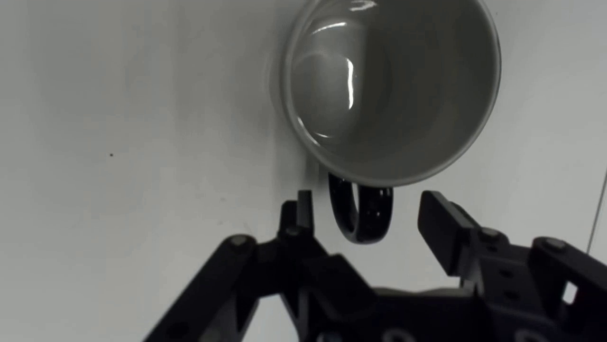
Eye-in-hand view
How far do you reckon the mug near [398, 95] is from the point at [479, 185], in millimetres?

~100 mm

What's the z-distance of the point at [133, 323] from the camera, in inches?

Maybe 9.7 in.

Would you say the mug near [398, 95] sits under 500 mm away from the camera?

Yep.

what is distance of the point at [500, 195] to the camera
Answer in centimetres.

Approximately 25.7 cm.

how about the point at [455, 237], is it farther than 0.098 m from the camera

Yep.

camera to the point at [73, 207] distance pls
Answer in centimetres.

About 22.4 cm from the camera.

